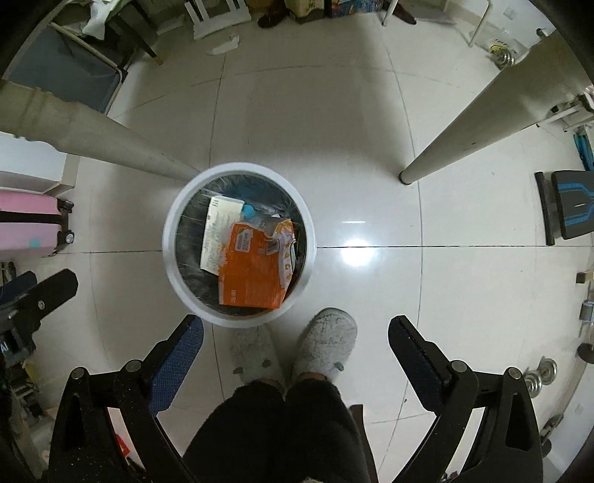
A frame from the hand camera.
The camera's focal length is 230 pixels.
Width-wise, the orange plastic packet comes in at 0.097 m.
